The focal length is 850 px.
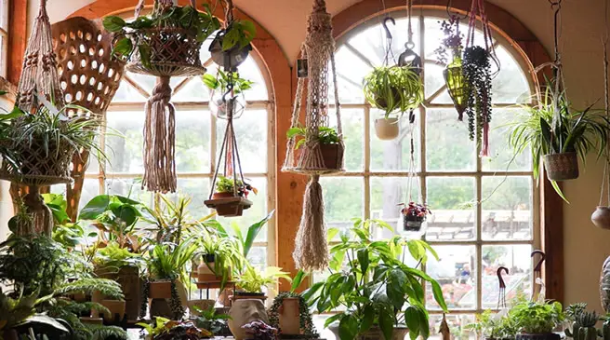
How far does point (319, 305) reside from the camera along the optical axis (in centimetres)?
400

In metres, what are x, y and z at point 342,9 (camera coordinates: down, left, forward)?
(-0.89, -0.21, 4.73)

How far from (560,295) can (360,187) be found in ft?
4.03

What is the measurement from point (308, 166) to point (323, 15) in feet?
2.11

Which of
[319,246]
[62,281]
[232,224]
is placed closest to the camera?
[62,281]

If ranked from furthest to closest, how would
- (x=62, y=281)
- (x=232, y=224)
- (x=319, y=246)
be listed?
1. (x=232, y=224)
2. (x=319, y=246)
3. (x=62, y=281)

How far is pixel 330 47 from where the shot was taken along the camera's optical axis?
3.62 metres

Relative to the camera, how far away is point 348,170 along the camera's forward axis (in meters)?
4.70

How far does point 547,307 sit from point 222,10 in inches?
91.2

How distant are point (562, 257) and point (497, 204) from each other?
45 cm

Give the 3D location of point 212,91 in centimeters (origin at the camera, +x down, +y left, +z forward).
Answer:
(-39, 46, 420)

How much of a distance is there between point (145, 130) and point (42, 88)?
0.55m

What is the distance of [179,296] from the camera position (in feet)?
12.4

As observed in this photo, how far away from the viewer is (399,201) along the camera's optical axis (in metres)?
4.69

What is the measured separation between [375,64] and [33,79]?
6.37ft

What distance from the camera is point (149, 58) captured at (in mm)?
3150

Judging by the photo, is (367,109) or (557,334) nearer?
(557,334)

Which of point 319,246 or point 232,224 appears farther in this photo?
point 232,224

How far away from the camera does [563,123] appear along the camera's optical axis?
419 cm

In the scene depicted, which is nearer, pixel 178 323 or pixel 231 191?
pixel 178 323

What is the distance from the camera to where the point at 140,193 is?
464cm

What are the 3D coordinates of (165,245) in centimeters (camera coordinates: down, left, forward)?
(35, 64, 392)

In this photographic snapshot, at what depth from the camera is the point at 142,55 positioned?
3.13m
